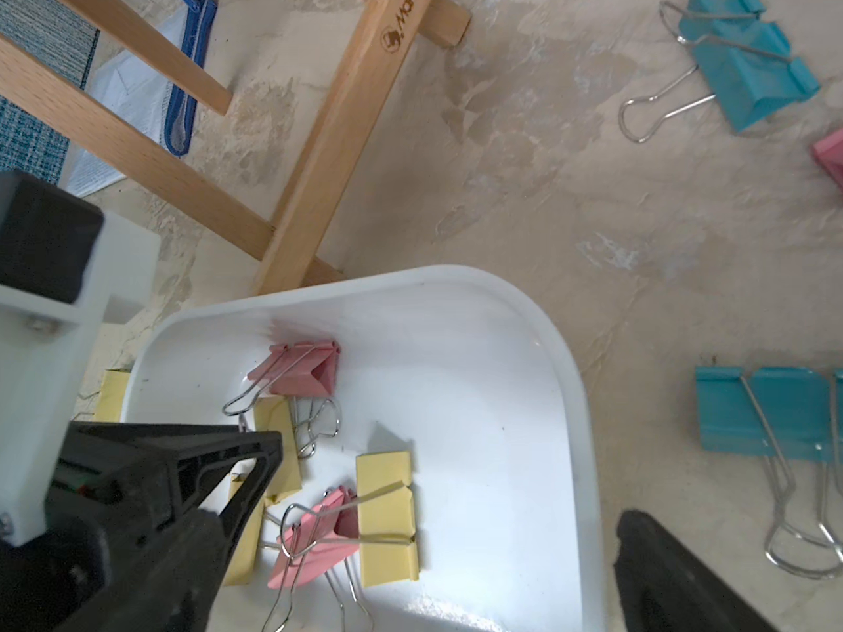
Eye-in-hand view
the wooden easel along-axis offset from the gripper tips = 17.8 centimetres
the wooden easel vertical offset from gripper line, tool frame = Up by 10.4 centimetres
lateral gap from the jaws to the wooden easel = Left by 0.7 centimetres
